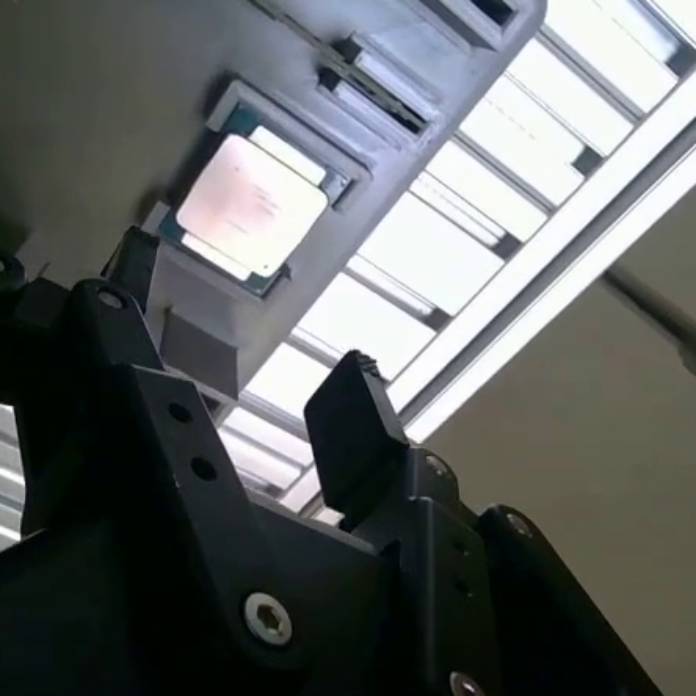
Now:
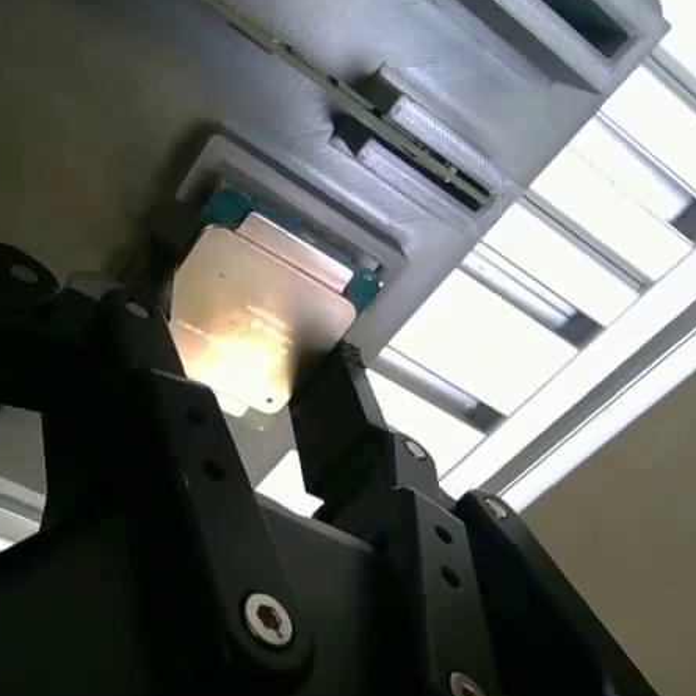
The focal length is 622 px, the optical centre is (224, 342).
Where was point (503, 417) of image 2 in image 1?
[451, 318]
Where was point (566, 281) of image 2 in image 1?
[495, 207]
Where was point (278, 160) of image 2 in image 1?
[278, 101]
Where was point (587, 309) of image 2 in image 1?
[512, 230]
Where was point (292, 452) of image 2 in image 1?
[285, 343]
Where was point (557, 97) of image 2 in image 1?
[477, 59]
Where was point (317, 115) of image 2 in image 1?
[307, 68]
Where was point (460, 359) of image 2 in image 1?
[415, 267]
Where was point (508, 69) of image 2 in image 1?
[441, 37]
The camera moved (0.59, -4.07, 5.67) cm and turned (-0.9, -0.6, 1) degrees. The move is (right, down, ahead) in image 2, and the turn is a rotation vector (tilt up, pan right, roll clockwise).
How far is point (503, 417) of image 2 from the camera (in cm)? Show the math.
Match in image 1: (451, 318)
Lens distortion: small
Corrected for the turn = (451, 318) rotated by (0.9, 0.6, -1) degrees = (458, 304)
Parallax in y = 304 - 417 = -113 px
Pixels from centre = 304 - 342 = -38 px
Depth = (focal length * move down - pixels from centre * move ahead) / parallax = (622 * (-4.07) - (-38) * 5.67) / (-113) = (-2531.54 - (-215.46)) / (-113) = -2316.08 / (-113) = 20.5 cm
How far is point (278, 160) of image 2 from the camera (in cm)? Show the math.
Match in image 1: (278, 101)
Lens distortion: small
Corrected for the turn = (278, 101) rotated by (0.9, 0.6, -1) degrees = (281, 88)
Parallax in y = 88 - 160 = -72 px
Pixels from centre = 88 - 342 = -254 px
Depth = (focal length * move down - pixels from centre * move ahead) / parallax = (622 * (-4.07) - (-254) * 5.67) / (-72) = (-2531.54 - (-1440.18)) / (-72) = -1091.36 / (-72) = 15.2 cm
